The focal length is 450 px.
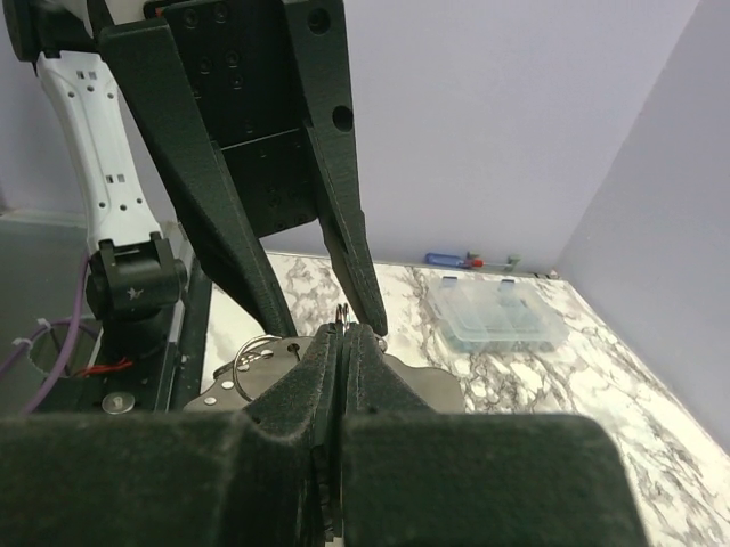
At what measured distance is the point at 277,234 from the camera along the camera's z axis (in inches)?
31.43

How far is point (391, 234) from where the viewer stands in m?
0.86

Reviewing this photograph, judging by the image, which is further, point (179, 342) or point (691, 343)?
point (691, 343)

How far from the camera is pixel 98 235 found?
42.5cm

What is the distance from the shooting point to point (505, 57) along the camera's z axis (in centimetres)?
70.4

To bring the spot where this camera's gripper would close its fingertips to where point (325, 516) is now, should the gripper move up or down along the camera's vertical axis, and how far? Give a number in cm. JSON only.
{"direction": "down", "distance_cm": 1.7}

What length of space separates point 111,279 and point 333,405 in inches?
16.27

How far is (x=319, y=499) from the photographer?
0.201 ft

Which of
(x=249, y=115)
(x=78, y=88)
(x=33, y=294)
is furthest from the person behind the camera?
(x=33, y=294)

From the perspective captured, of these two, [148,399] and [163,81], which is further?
[148,399]

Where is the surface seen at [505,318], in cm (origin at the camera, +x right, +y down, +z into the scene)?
(21.6, 6.6, 70.2)

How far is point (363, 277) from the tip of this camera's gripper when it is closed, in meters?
0.02

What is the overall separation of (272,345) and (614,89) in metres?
0.85

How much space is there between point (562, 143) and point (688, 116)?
0.19 metres

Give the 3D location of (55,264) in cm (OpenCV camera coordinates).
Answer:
(-43.0, -1.6, 60.7)

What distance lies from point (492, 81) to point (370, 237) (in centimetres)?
33.9

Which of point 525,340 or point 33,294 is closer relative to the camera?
point 33,294

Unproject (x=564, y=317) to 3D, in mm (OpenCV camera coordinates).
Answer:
(359, 75, 818)

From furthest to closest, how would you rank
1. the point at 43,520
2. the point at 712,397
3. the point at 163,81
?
1. the point at 712,397
2. the point at 163,81
3. the point at 43,520

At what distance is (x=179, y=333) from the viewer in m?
0.56

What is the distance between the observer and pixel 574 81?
75.0cm

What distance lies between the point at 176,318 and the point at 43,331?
14.3 cm

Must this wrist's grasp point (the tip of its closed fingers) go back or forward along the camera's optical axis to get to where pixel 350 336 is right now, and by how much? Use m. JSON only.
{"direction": "back", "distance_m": 0.021}

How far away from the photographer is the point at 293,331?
15.7 centimetres

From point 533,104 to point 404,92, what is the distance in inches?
9.12

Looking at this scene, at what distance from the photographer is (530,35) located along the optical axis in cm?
69.3

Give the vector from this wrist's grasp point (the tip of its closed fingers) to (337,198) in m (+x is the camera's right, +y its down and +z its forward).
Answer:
(-0.005, -0.047, 0.012)
